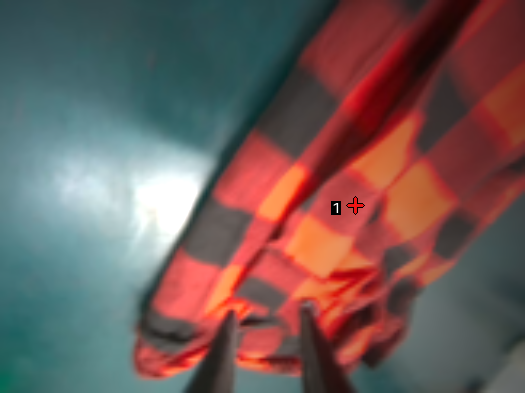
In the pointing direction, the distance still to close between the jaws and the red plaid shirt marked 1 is 0.066 m.
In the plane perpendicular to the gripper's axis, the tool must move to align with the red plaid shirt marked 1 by 0.055 m right and 0.016 m up.
